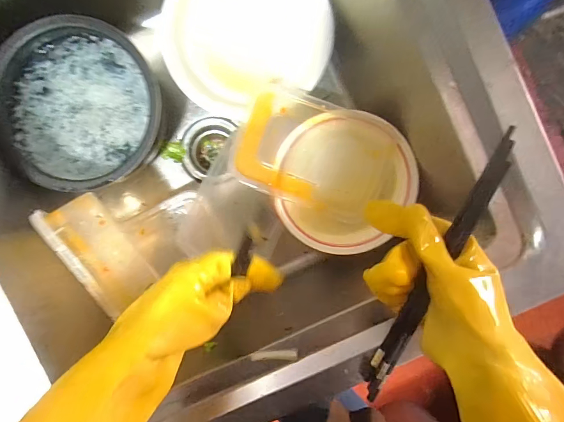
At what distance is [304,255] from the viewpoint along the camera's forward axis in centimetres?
62.2

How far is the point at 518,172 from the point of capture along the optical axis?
1.234 ft

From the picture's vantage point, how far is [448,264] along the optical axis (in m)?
0.307

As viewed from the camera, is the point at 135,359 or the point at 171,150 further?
the point at 171,150

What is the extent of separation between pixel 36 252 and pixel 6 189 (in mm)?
93

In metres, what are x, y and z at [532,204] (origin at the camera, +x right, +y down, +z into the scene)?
(0.249, -0.007, 0.382)

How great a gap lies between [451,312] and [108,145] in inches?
20.95

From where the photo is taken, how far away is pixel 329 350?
38.6 centimetres

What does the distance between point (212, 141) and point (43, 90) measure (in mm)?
279

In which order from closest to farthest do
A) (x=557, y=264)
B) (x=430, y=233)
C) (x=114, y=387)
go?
(x=114, y=387)
(x=430, y=233)
(x=557, y=264)

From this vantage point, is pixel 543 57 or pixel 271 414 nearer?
pixel 271 414

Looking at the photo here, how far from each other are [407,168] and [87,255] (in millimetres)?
427

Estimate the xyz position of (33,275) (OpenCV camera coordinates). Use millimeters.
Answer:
(-344, 89, 481)

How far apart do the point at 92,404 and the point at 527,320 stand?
4.820ft

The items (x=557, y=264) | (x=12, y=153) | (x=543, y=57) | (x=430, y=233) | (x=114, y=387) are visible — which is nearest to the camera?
(x=114, y=387)

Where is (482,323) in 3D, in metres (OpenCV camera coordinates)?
(0.152, 0.086, 0.289)

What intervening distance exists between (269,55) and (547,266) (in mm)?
458

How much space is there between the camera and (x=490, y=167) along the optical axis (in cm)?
30.6

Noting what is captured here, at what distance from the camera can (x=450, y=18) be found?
37.1cm

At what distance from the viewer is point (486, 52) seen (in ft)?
1.211

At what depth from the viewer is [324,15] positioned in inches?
21.15

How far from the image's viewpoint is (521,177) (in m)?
0.377

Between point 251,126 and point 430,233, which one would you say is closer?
point 430,233
